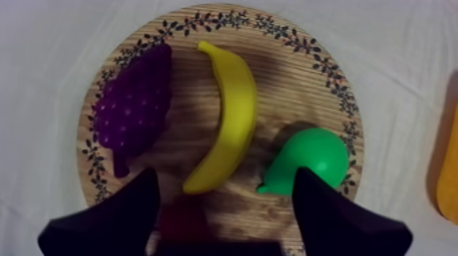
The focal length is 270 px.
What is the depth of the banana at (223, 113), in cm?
25.2
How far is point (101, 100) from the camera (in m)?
0.212
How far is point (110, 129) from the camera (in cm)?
21.2
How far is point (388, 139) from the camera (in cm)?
28.1
